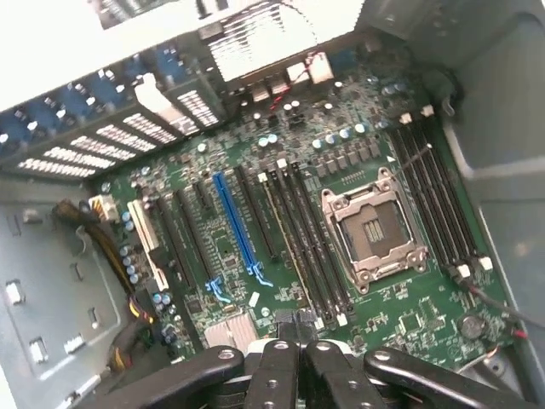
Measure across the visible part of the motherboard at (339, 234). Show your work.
Real size ≈ 30.4 cm
Opposite edges: (155, 309), (461, 185)
Apparent size = sqrt((461 - 155)^2 + (309 - 185)^2) = 330 px
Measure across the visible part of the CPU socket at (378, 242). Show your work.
Real size ≈ 8.3 cm
Opposite edges: (357, 188), (391, 274)
Apparent size = sqrt((391 - 357)^2 + (274 - 188)^2) = 92 px
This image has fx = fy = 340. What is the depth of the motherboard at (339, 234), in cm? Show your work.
Distance = focal length * real size / apparent size = 340 * 30.4 / 330 = 31.3 cm
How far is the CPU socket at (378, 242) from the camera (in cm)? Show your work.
Distance = focal length * real size / apparent size = 340 * 8.3 / 92 = 30.7 cm
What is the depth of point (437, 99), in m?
0.30
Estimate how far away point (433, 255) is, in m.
0.31
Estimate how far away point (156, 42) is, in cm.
16.5
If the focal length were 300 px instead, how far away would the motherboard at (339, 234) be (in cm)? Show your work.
Distance = focal length * real size / apparent size = 300 * 30.4 / 330 = 27.6 cm
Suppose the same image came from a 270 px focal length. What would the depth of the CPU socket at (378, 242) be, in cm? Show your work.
Distance = focal length * real size / apparent size = 270 * 8.3 / 92 = 24.4 cm
